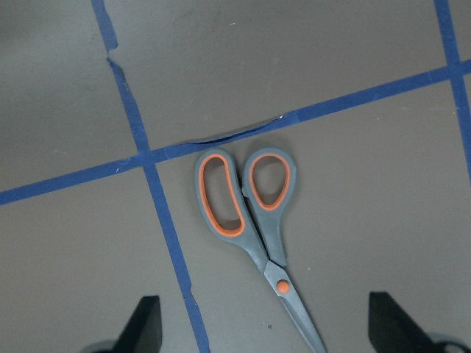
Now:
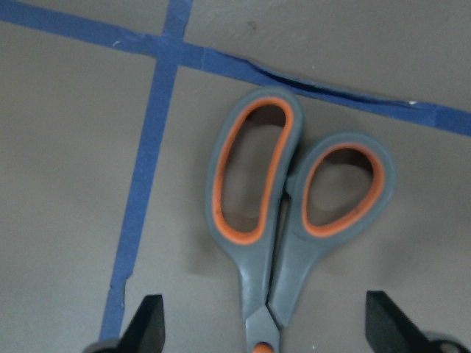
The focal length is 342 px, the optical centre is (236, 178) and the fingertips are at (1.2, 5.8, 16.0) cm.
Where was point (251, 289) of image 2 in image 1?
[256, 255]
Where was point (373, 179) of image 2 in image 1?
[284, 165]
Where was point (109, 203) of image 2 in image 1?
[158, 253]
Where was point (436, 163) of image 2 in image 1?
[311, 139]
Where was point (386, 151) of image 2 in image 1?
[281, 149]
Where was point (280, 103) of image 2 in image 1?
[215, 156]
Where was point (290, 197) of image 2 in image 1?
[248, 198]
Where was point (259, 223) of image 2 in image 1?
[240, 219]
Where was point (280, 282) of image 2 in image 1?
[268, 243]
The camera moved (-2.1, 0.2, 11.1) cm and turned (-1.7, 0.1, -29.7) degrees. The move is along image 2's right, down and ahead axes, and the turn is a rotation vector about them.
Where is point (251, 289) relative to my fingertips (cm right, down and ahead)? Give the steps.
Match in image 1: (256, 255)
Lens distortion: small
Corrected for the turn = (256, 255) rotated by (1.7, -0.1, 29.7) degrees = (217, 244)
Parallax in y = 244 - 289 = -45 px
Pixels from centre = 244 - 178 = 66 px
Depth = (focal length · move down - pixels from centre · move ahead) / parallax = (342 · 0.2 - 66 · 11.1) / (-45) = (68.4 - 732.6) / (-45) = -664.2 / (-45) = 14.8 cm
Right of the camera = (x - centre x) · depth / focal length = (251 - 236) · 14.8 / 342 = 0.6 cm
Down from the camera = (y - centre y) · depth / focal length = (289 - 178) · 14.8 / 342 = 4.8 cm
Offset = (right, down, depth) - fingertips = (0.6, 4.8, 14.8) - (1.2, 5.8, 16.0) = (-0.6, -1.0, -1.2) cm
Would closing now pinch that exact spot? maybe
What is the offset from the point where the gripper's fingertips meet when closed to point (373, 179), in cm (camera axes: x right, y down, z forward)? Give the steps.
Match in image 1: (284, 165)
Lens distortion: small
Corrected for the turn = (284, 165) rotated by (1.7, -0.1, 29.7) degrees = (286, 181)
Parallax in x = 286 - 373 = -87 px
Pixels from centre = 286 - 236 = 50 px
Depth = (focal length · move right - pixels from centre · move ahead) / parallax = (342 · (-2.1) - 50 · 11.1) / (-87) = (-718.2 - 555) / (-87) = -1273.2 / (-87) = 14.6 cm
Right of the camera = (x - centre x) · depth / focal length = (373 - 236) · 14.6 / 342 = 5.8 cm
Down from the camera = (y - centre y) · depth / focal length = (179 - 178) · 14.6 / 342 = 0.0 cm
Offset = (right, down, depth) - fingertips = (5.8, 0.0, 14.6) - (1.2, 5.8, 16.0) = (4.6, -5.8, -1.4) cm
Would closing now pinch that exact spot? no
